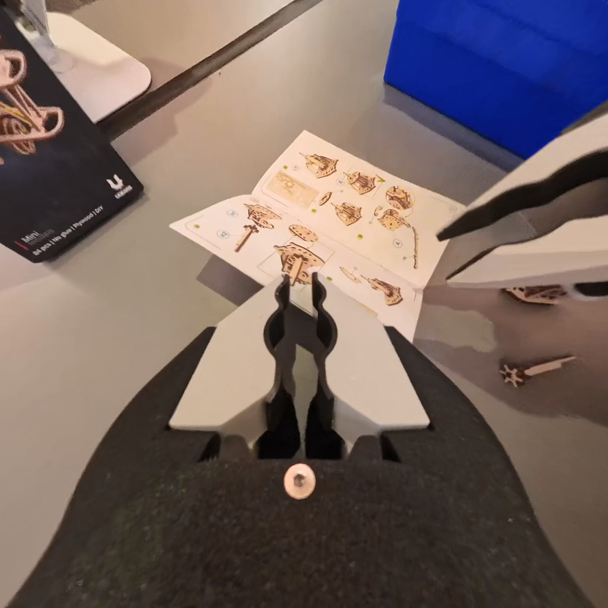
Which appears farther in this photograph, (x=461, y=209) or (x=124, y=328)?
(x=461, y=209)

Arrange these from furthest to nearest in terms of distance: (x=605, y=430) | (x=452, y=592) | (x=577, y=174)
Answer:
1. (x=605, y=430)
2. (x=577, y=174)
3. (x=452, y=592)

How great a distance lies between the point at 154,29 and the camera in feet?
0.927

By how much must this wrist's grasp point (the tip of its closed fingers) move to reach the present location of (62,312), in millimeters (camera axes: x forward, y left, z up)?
(28, 171, -20)

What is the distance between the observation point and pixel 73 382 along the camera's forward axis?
0.167 m

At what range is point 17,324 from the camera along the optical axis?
6.94 inches

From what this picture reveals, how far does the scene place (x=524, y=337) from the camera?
19.4 cm

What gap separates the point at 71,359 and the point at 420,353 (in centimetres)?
21.4

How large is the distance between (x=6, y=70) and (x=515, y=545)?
0.266 meters

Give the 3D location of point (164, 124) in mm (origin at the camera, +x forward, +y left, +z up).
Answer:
(240, 131, 169)

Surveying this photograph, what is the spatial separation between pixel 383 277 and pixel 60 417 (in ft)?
0.775

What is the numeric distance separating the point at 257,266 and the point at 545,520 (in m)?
0.237

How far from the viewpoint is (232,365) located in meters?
0.079

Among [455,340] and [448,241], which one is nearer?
[455,340]

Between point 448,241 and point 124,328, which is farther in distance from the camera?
point 448,241

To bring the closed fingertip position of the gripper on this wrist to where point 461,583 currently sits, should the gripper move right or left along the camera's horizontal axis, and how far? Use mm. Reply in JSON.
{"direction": "right", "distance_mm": 24}

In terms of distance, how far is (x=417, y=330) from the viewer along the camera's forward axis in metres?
0.191

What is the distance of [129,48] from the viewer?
0.887 ft

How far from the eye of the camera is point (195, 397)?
0.229 feet

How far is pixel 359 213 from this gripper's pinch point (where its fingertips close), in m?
0.102

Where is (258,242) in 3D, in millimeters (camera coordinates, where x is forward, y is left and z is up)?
(171, 31, 41)

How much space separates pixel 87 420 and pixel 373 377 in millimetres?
186

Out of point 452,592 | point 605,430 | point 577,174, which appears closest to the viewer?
point 452,592

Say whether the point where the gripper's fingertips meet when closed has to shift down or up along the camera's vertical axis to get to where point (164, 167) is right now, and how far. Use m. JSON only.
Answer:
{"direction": "up", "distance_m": 0.106}

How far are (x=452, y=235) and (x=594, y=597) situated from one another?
22.3cm

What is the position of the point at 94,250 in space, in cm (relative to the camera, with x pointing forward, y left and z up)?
(19.7, 16.2, 4.2)

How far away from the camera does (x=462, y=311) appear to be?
0.650 ft
